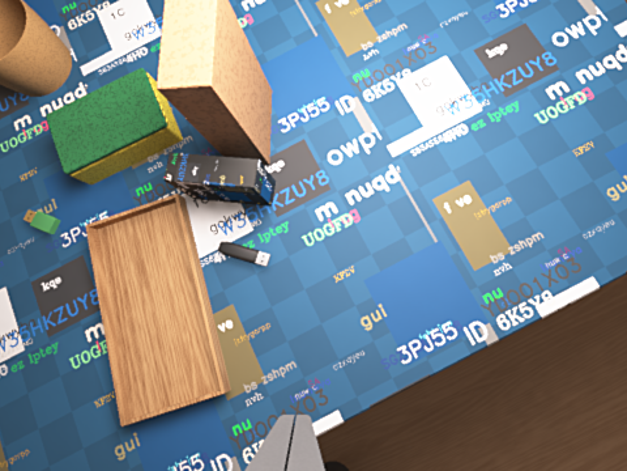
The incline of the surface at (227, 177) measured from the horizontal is 0 degrees.
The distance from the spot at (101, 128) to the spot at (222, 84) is 19.0 centimeters.
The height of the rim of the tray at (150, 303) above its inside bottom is 1.2 centimeters.
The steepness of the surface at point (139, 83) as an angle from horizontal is 1 degree.
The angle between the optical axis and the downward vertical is 15 degrees.
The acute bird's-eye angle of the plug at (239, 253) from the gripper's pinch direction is 15 degrees.
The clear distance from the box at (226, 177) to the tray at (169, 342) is 0.9 centimeters.
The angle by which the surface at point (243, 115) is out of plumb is 0 degrees.
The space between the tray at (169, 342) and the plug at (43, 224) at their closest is 4.2 centimeters.
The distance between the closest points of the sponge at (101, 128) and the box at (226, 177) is 4.4 centimeters.
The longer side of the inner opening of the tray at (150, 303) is 19.4 centimeters.
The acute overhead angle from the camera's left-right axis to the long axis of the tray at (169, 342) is 73 degrees.
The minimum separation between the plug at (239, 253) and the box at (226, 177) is 4.1 centimeters.
